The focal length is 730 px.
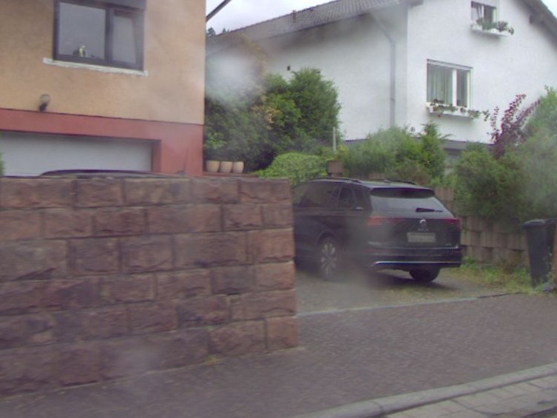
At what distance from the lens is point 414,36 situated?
21867 millimetres

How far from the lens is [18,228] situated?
4911 millimetres

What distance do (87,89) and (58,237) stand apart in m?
8.93

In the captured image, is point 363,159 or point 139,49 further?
point 363,159

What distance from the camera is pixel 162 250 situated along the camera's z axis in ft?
18.5

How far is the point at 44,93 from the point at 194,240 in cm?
819

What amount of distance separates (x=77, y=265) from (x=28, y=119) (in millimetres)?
8411

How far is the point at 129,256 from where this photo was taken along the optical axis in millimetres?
5474

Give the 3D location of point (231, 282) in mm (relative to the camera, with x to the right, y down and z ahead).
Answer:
(-398, 573, 6037)

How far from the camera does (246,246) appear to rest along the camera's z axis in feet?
20.2

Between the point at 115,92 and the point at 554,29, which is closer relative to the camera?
the point at 115,92

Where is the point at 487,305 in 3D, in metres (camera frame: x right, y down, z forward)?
(2.22, 1.00, 8.49)

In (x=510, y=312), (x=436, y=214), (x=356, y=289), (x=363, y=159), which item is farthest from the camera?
(x=363, y=159)

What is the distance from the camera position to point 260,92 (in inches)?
642

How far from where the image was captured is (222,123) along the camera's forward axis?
51.3 feet

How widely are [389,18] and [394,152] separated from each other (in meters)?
6.82

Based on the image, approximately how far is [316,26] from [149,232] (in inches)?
772

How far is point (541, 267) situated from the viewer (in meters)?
10.4

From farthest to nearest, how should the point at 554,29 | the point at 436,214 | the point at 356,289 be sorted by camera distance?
the point at 554,29 > the point at 436,214 > the point at 356,289

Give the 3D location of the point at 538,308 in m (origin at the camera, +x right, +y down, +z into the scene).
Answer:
(2.74, 1.01, 8.45)

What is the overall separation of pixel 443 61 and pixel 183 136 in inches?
445

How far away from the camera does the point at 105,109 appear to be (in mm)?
13742

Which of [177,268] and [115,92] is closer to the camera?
[177,268]
